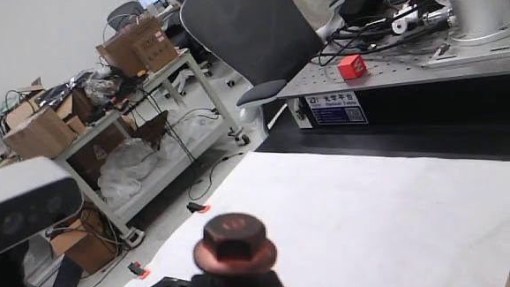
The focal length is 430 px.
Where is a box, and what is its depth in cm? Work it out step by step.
Location: (81, 245)
Edges: (63, 232), (104, 265)
Size in the image = √((104 − 63)² + (265 − 232)²) = 53 px
Physical size ≈ 28.8 cm
Distance = focal length × physical size ÷ size in the image = 430 × 28.8 ÷ 53 = 233.7 cm
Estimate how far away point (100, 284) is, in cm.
227.3
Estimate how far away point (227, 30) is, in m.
1.484
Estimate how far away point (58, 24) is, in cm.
308.9
